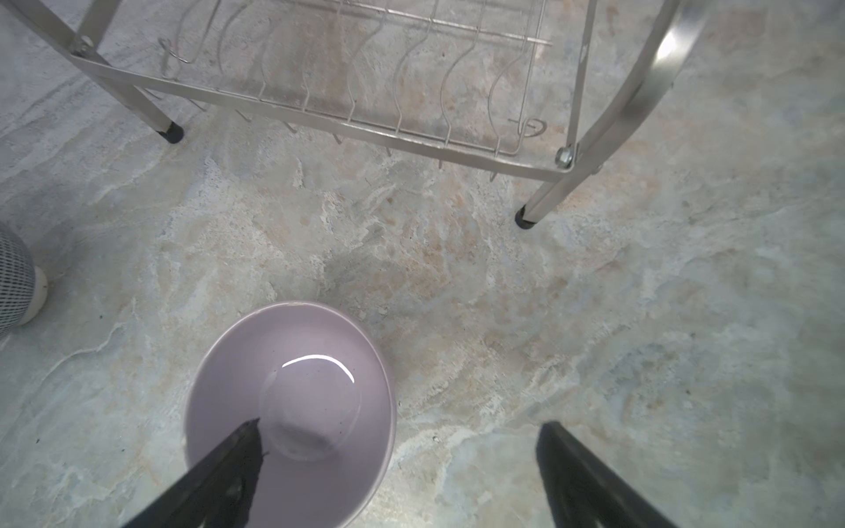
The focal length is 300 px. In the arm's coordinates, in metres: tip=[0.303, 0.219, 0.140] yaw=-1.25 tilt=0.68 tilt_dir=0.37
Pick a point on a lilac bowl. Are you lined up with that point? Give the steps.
Lilac bowl: pixel (295, 369)
Where the gripper would land if lowered vertically: (403, 374)
Gap right in the image ~ -0.080 m
Gap up in the image ~ 0.003 m
Image right, in the arm's axes = (cos(yaw), sin(yaw)) = (cos(-1.25), sin(-1.25)) = (0.315, -0.949)
Image up, in the arm's axes = (-sin(yaw), cos(yaw)) = (0.949, 0.315)
Move = gap right * image right + gap up * image up = -0.080 * (0.315, -0.949) + 0.003 * (0.949, 0.315) = (-0.022, 0.077) m
Target = tip + move = (0.303, 0.219) + (-0.022, 0.077) = (0.281, 0.296) m
Distance to move = sqrt((-0.022)**2 + 0.077**2) = 0.080 m
Lined up (within 0.02 m)? 0.080 >= 0.02, so no
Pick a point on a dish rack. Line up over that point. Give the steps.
Dish rack: pixel (409, 75)
Where the gripper would land if lowered vertically: (403, 374)
Gap right in the image ~ 0.007 m
Gap up in the image ~ 0.237 m
Image right, in the arm's axes = (cos(yaw), sin(yaw)) = (cos(-1.25), sin(-1.25)) = (0.315, -0.949)
Image up, in the arm's axes = (-sin(yaw), cos(yaw)) = (0.949, 0.315)
Move = gap right * image right + gap up * image up = 0.007 * (0.315, -0.949) + 0.237 * (0.949, 0.315) = (0.227, 0.068) m
Target = tip + move = (0.303, 0.219) + (0.227, 0.068) = (0.530, 0.287) m
Distance to move = sqrt(0.227**2 + 0.068**2) = 0.237 m
Lined up to begin with (within 0.02 m)? 0.237 >= 0.02, so no
